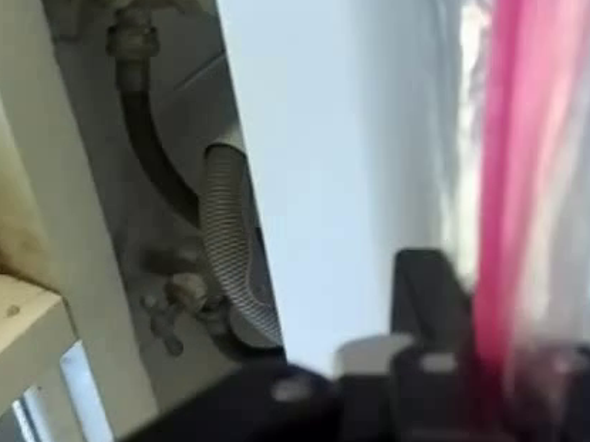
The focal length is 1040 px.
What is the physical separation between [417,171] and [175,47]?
0.233m

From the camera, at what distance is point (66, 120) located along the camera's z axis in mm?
567

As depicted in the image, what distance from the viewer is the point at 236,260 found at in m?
0.610

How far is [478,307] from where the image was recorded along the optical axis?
13.4 centimetres

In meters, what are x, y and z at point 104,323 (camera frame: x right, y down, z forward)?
(-0.118, 0.063, 0.642)

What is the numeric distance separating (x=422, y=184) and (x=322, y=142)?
0.157 ft

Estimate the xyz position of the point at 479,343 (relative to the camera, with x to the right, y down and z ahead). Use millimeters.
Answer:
(24, 16, 137)

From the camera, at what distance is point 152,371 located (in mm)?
698

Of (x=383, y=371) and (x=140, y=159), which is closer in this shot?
(x=383, y=371)

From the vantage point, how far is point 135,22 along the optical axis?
56.6 centimetres

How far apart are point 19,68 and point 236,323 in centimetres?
24.2

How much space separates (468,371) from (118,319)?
21.20 inches

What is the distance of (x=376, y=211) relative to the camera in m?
0.427

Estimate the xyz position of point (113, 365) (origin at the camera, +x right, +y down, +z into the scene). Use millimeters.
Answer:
(-116, 92, 661)

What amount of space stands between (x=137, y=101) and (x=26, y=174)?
0.078 metres

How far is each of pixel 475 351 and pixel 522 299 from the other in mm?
13

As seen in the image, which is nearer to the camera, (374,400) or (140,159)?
(374,400)

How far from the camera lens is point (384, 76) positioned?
1.285ft

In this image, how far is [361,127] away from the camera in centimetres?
40.3

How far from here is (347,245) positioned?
443mm
